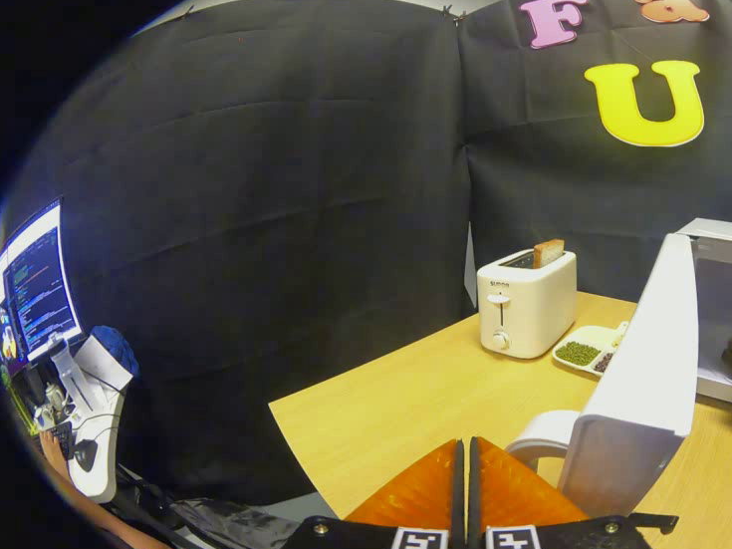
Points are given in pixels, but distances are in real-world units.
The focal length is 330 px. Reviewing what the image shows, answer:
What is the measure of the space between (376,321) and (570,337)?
57.0 cm

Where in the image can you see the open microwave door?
(639, 381)

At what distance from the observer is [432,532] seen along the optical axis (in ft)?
0.19

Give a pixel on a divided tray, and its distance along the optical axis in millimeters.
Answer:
[587, 350], 432 millimeters

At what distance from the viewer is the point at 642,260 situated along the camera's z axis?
58.9cm

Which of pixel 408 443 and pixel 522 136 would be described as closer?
pixel 408 443

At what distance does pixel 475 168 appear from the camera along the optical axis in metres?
1.03

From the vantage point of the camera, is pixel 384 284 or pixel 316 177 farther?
pixel 384 284

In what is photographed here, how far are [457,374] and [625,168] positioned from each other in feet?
2.30

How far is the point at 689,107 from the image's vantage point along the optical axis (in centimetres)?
37.0

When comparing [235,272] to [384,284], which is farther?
[384,284]

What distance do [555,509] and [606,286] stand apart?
85.9 centimetres

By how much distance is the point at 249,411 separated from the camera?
2.649 ft

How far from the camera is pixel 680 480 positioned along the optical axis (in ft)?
0.43

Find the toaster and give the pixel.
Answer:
(526,306)

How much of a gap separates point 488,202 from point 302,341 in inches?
30.03

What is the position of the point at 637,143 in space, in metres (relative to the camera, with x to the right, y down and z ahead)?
(0.610, -0.410, 0.532)

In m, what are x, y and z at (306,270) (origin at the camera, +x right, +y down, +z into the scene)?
(-0.157, -0.015, 0.845)

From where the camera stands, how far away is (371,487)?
0.28m

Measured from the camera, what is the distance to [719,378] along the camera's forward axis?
0.19 metres
